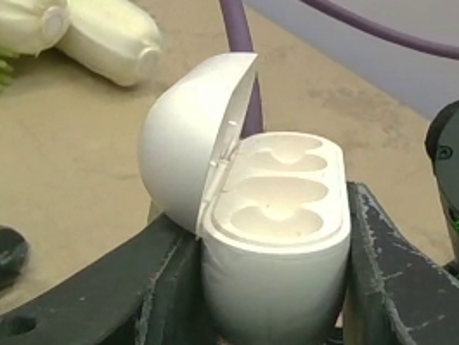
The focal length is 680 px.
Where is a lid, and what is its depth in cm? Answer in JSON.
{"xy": [194, 122], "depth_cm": 11.1}
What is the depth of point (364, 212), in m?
0.12
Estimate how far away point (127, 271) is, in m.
0.09
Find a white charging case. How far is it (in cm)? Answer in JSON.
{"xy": [264, 195], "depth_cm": 11.6}
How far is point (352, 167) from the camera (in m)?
0.66
